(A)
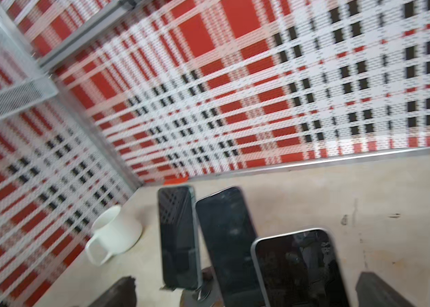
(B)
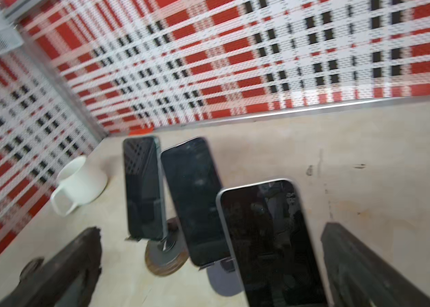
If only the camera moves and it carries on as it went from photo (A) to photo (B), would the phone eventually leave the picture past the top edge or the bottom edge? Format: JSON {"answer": "the top edge"}
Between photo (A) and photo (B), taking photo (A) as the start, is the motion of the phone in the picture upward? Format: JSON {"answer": "yes"}
